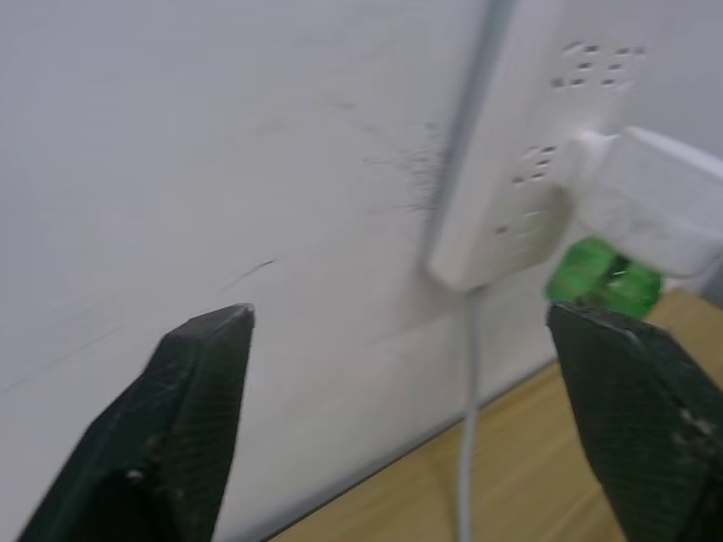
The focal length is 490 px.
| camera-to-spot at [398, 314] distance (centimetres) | 26 |
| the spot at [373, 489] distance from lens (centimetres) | 32 |
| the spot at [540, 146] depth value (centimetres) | 21 |
